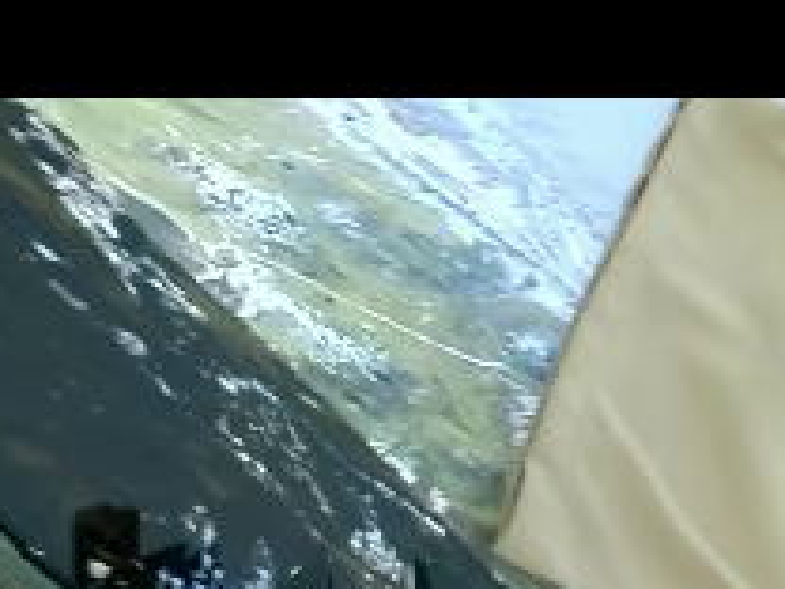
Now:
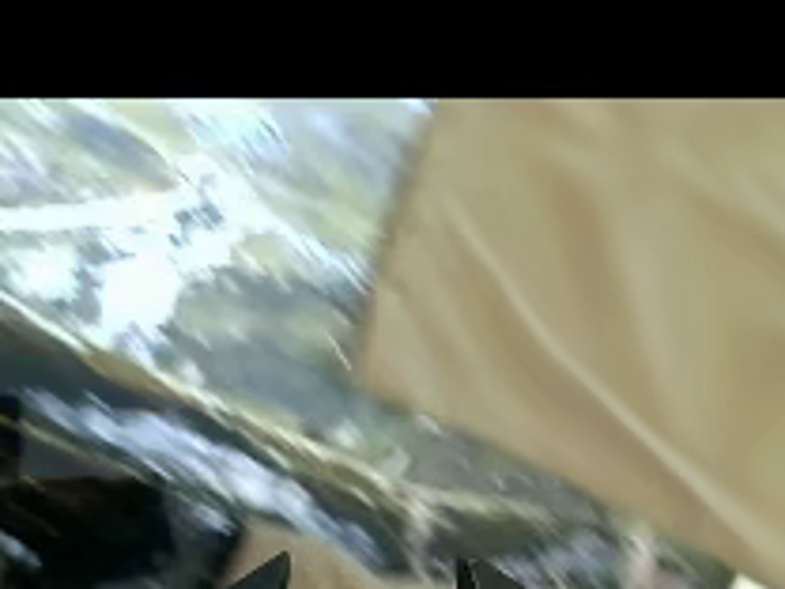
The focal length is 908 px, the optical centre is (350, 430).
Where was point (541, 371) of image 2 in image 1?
[672, 552]
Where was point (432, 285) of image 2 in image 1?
[574, 463]
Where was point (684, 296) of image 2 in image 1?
out of view
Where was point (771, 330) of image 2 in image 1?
out of view
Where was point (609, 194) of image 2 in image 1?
[747, 390]
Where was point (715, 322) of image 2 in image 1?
out of view
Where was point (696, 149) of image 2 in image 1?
out of view
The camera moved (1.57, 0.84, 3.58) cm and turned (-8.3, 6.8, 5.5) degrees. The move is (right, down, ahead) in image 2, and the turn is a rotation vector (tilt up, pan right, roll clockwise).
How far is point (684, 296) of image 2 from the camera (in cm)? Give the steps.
Same point in image 1: out of view, so can't triangulate
Depth ≈ 42.7 cm
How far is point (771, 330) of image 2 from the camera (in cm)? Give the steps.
Same point in image 1: out of view, so can't triangulate
Depth ≈ 44.5 cm
